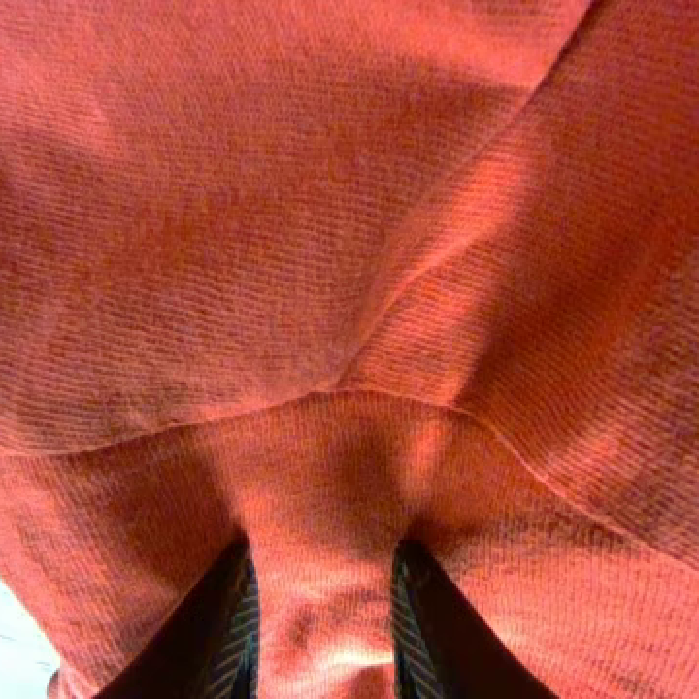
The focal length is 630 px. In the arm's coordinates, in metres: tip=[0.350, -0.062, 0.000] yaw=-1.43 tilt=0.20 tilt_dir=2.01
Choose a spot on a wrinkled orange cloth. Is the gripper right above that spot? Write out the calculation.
Wrinkled orange cloth: pixel (338, 274)
Going straight down, the gripper lands at: (324, 574)
Error right in the image: about 0.002 m
Error up in the image: about 0.049 m
Image right, in the arm's axes = (cos(yaw), sin(yaw)) = (cos(-1.43), sin(-1.43)) = (0.140, -0.990)
Image up, in the arm's axes = (-sin(yaw), cos(yaw)) = (0.990, 0.140)
Move = error right * image right + error up * image up = 0.002 * (0.140, -0.990) + 0.049 * (0.990, 0.140) = (0.049, 0.005) m
Target = tip + move = (0.350, -0.062) + (0.049, 0.005) = (0.399, -0.057) m
Length of the move = sqrt(0.049^2 + 0.005^2) = 0.049 m
Lined up (within 0.02 m)? 0.049 >= 0.02, so no
